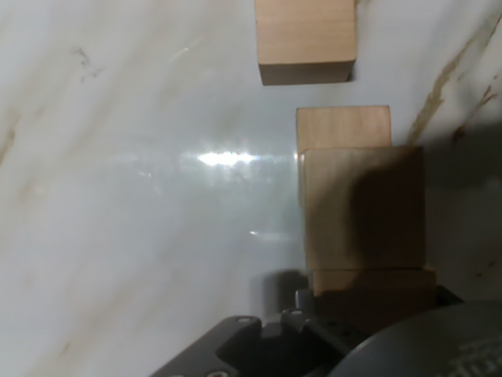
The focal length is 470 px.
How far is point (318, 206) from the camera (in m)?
0.197
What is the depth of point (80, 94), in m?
0.286
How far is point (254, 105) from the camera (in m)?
0.287
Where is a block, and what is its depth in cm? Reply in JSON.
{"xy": [306, 27], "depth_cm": 24.0}
